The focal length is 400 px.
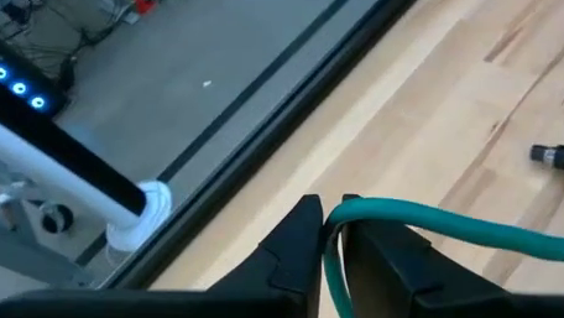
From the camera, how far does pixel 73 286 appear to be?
3.981ft

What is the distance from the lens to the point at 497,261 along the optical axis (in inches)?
8.96

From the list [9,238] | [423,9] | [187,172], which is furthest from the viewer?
[187,172]

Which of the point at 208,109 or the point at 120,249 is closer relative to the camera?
the point at 120,249

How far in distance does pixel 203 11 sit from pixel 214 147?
3.790ft

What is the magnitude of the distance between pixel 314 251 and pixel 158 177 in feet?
5.579

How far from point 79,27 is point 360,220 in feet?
10.936

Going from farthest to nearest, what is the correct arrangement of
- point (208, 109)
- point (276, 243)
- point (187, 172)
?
point (208, 109) > point (187, 172) > point (276, 243)

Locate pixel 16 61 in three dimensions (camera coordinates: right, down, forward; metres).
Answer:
(-1.570, -0.579, 2.358)

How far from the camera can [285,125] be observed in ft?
1.138

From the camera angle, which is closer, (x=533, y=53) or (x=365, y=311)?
(x=365, y=311)

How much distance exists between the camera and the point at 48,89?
96.58 inches

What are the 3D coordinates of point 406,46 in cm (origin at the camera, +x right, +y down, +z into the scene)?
(11.2, -10.1, 35.4)

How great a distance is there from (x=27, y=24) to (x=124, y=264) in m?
3.070

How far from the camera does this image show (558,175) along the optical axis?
0.784 feet

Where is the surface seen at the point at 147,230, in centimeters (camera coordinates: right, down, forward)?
(-49.1, 26.2, 147.9)

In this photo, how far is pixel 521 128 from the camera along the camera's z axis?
26.6 centimetres

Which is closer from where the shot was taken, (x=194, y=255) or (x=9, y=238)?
(x=194, y=255)

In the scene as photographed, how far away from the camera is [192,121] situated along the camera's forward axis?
1808mm

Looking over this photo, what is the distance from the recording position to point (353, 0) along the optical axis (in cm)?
182.3

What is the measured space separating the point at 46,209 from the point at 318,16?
4.802 feet

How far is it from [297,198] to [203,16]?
229.1 centimetres

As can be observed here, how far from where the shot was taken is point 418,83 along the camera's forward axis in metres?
0.325
